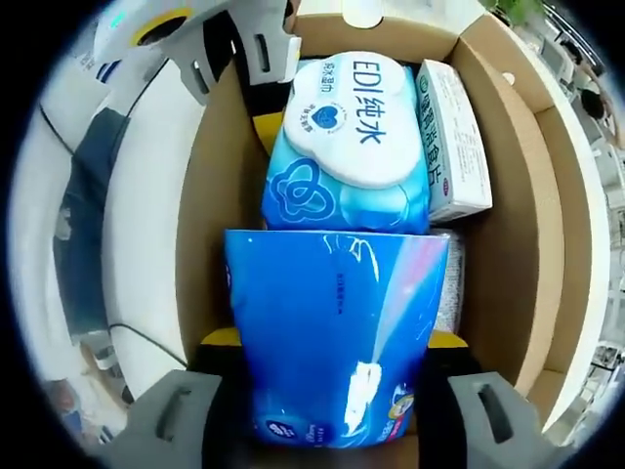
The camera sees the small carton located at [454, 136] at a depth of 88 mm.
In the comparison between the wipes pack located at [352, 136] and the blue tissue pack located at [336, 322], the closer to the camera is the blue tissue pack.
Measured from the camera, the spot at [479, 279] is 96 mm away.
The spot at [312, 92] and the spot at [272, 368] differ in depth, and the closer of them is the spot at [272, 368].
